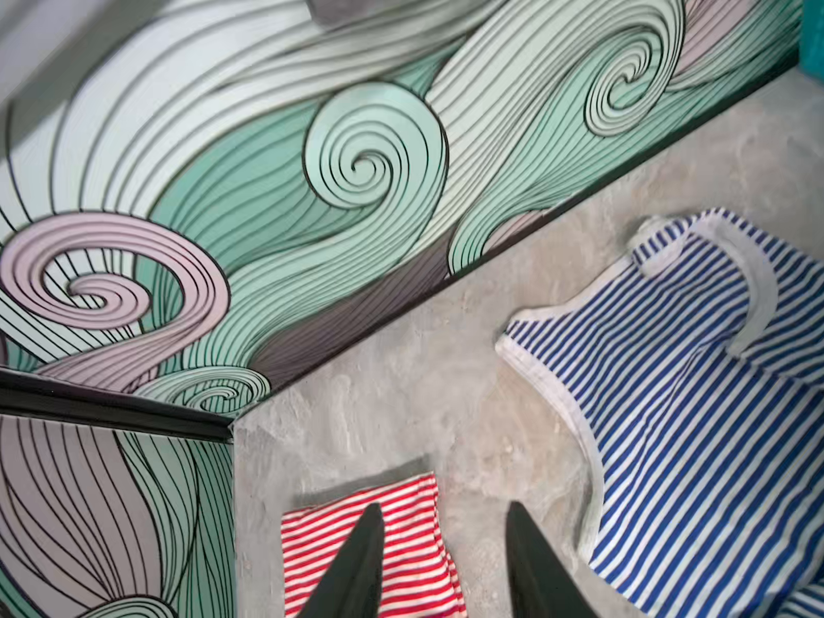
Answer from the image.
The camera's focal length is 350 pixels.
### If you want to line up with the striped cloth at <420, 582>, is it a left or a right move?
Left.

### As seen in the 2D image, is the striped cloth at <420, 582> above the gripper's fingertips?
No.

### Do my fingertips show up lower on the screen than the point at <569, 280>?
Yes.

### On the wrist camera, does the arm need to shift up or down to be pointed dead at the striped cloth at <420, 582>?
Direction: down.

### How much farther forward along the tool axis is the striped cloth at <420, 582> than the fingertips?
The striped cloth at <420, 582>: 5.1 inches.

